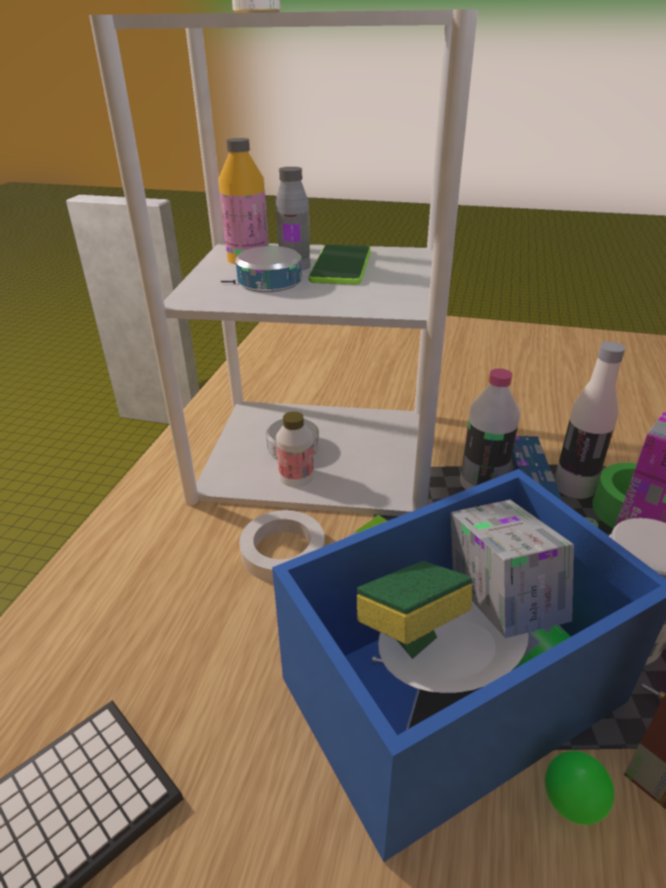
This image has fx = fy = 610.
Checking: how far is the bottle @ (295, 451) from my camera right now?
87 cm.
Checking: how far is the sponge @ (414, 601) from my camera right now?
52 cm.
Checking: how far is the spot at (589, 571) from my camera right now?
61 cm.
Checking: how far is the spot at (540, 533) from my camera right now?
56 cm.
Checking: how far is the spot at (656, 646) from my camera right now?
64 cm.
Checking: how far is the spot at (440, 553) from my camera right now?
66 cm.
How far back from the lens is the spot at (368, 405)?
112 cm.
